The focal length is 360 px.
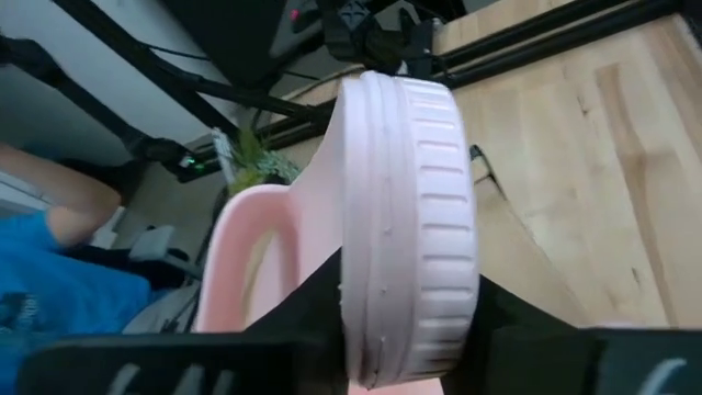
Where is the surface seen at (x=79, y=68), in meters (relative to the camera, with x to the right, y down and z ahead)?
(-2.253, -1.056, 2.850)

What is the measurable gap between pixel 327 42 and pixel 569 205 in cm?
39.4

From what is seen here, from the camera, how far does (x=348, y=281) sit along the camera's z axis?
0.223 ft

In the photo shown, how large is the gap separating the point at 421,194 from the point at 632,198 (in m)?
0.364

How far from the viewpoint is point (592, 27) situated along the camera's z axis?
1.487 ft

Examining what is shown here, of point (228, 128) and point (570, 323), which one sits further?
point (228, 128)

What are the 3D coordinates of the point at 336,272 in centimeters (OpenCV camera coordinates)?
(-0.5, 1.7, 8.5)

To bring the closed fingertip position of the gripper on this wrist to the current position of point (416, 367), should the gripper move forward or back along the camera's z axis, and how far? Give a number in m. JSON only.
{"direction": "back", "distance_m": 0.038}

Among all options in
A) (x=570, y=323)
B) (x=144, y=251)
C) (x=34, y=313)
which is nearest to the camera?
(x=570, y=323)

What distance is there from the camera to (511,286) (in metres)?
0.355

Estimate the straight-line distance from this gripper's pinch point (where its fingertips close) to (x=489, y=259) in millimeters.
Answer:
306

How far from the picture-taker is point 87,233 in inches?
38.12

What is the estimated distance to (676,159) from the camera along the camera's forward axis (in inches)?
13.10

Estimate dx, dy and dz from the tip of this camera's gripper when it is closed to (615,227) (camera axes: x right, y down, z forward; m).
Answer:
(0.231, 0.008, 0.222)

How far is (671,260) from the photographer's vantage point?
0.971 feet

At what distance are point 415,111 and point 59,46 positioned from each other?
3.645 metres

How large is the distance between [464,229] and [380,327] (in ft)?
0.081

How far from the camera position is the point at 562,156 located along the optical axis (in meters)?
0.397

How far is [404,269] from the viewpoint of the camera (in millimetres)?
67

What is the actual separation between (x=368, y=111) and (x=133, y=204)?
4.125 m

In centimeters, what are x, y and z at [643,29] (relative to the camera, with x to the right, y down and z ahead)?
(34.2, -20.4, 42.4)

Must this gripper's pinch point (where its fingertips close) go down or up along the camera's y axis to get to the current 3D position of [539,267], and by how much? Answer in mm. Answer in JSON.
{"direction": "down", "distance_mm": 49}

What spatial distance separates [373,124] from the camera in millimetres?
75

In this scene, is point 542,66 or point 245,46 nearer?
point 542,66

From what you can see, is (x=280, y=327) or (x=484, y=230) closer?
(x=280, y=327)

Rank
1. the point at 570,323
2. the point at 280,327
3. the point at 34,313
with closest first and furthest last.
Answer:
1. the point at 280,327
2. the point at 570,323
3. the point at 34,313

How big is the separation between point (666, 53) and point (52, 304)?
1327 mm
